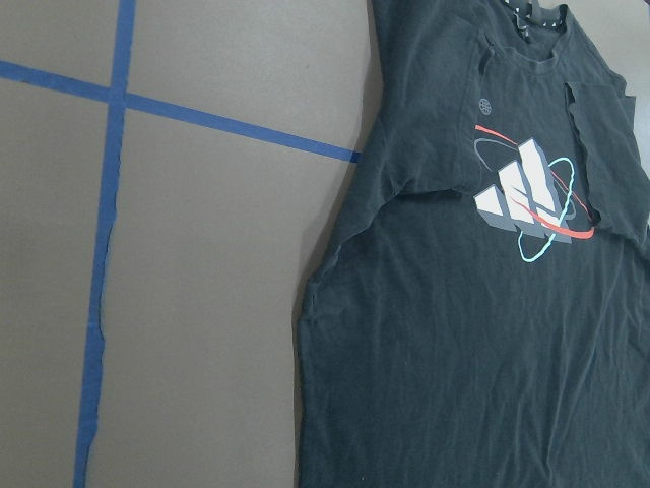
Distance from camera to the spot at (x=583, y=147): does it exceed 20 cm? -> Yes.
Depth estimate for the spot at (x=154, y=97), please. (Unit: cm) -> 30
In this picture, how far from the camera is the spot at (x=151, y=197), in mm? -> 291
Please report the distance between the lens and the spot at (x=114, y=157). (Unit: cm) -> 28
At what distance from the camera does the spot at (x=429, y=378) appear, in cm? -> 39
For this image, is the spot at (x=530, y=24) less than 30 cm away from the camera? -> No.
